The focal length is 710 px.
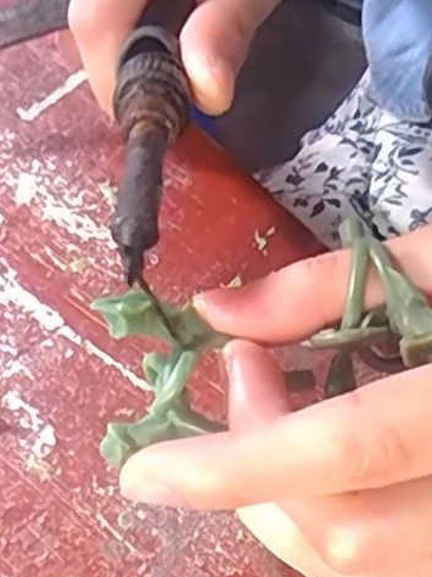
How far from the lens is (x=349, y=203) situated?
375 mm

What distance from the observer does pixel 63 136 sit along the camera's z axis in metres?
0.241

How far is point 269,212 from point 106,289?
0.178ft

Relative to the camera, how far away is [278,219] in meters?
0.219

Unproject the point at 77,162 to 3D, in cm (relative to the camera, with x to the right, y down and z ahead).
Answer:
(-4.4, -3.9, 23.5)

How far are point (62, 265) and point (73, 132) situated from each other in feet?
0.167

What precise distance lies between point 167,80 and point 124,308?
68 millimetres

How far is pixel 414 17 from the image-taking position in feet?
1.207

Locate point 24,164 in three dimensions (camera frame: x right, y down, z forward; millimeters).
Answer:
(-61, -38, 236)

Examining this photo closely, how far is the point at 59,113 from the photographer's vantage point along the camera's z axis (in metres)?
0.246

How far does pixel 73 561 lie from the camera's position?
0.549 feet

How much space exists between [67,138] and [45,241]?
0.131 ft

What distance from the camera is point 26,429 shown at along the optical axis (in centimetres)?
18.7

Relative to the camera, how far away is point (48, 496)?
17.7cm

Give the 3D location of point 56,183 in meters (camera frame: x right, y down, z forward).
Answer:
(-0.050, -0.032, 0.231)

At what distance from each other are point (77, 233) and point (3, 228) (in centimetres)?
2.3

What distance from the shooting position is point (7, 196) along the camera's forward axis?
9.02 inches
